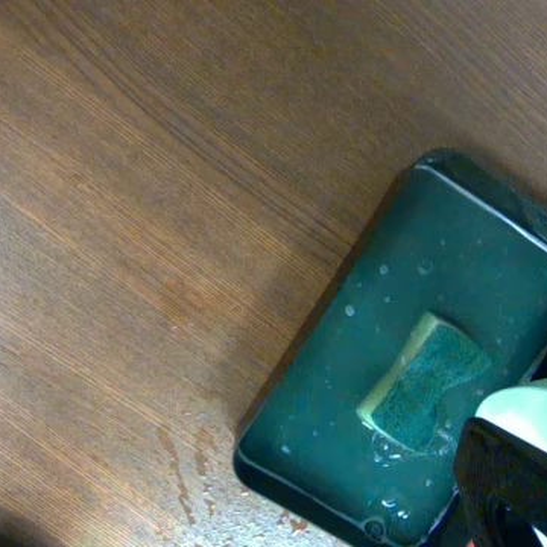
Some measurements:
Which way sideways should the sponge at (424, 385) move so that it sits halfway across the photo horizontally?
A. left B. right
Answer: A. left
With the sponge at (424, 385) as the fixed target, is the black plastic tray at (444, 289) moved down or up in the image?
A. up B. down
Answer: B. down
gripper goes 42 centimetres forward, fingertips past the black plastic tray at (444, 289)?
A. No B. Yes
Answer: B. Yes
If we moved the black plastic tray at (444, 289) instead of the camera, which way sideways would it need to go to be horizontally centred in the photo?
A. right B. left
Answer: B. left
